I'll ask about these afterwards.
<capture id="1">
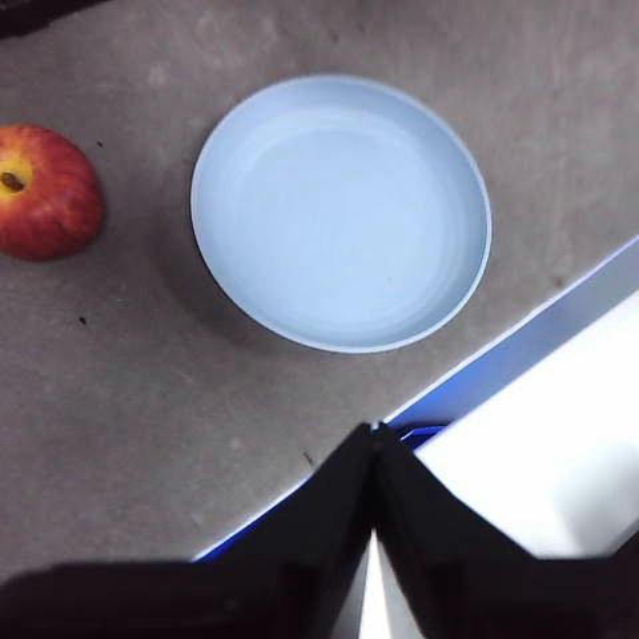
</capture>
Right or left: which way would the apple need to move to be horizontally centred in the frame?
Right

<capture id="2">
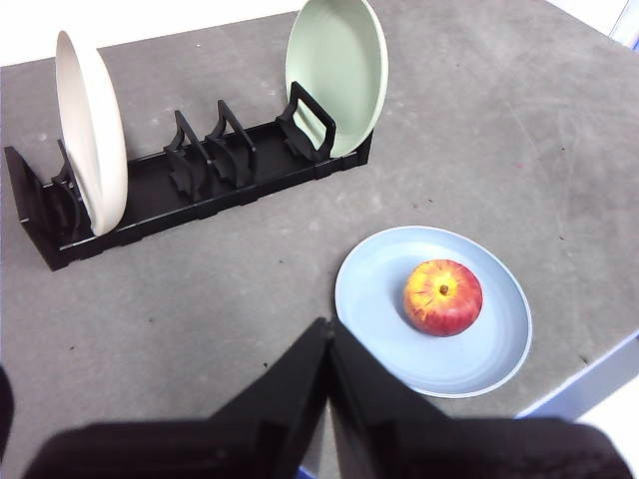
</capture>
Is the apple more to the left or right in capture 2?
Right

